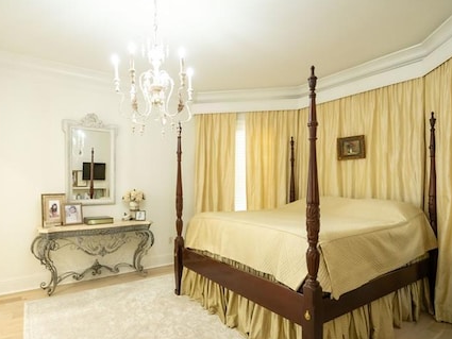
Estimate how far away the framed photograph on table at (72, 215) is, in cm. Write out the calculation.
Endpoints: (73, 202), (73, 224)
True size ≈ 26.7 cm
Size in the image = 224 - 202 = 22 px
Focal length ≈ 280 px
Distance from the camera = focal length × true size / size in the image = 280 × 26.7 / 22 = 339.8 cm
